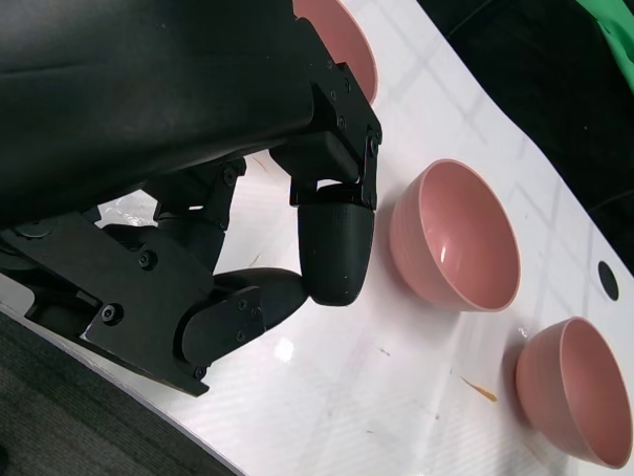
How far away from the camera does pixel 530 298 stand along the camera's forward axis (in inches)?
17.41

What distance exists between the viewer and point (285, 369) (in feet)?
0.803

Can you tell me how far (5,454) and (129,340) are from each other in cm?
86.6

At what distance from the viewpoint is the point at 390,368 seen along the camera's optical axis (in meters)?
0.293

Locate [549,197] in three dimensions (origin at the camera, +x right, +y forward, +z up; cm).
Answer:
(31.5, 55.6, 5.5)

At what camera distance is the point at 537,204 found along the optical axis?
52.3 cm

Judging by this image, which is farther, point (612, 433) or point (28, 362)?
point (28, 362)

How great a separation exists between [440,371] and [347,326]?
0.097 meters

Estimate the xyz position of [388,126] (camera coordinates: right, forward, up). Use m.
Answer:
(0.066, 0.380, 0.103)

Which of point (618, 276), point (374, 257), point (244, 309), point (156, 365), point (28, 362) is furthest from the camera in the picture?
point (28, 362)

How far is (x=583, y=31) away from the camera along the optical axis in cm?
65.9

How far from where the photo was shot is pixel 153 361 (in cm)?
9.1

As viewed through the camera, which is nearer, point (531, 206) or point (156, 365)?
point (156, 365)

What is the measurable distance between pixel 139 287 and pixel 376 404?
0.228m

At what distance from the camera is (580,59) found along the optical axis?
685 millimetres

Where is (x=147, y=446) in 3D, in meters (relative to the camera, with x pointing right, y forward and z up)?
(-0.340, 0.834, -0.417)

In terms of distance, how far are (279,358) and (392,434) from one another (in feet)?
0.326

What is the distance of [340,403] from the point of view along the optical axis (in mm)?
260

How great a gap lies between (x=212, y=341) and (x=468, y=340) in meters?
0.303

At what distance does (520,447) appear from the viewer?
0.352 meters

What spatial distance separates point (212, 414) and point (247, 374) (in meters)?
0.028

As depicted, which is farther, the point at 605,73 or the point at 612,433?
the point at 605,73

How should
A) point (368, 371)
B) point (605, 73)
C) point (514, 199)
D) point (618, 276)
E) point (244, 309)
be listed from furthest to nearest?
point (605, 73) → point (618, 276) → point (514, 199) → point (368, 371) → point (244, 309)
